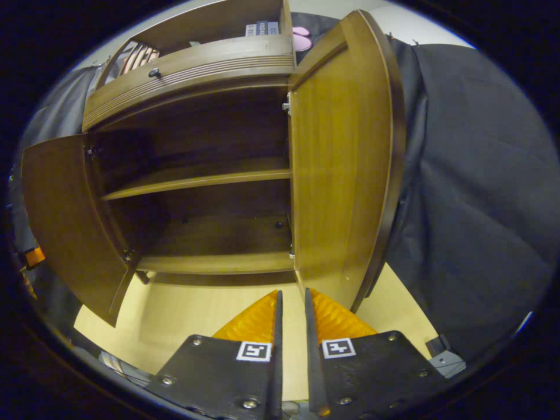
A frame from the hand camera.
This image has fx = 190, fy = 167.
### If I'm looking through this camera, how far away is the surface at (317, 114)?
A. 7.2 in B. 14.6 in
A.

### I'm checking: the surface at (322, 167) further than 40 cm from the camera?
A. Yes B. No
B.

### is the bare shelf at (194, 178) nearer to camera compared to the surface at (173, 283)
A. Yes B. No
A.

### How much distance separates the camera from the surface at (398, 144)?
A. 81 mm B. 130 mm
A.

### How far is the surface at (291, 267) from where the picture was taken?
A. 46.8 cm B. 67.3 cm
A.

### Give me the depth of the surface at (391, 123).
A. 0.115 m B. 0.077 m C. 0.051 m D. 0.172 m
B.

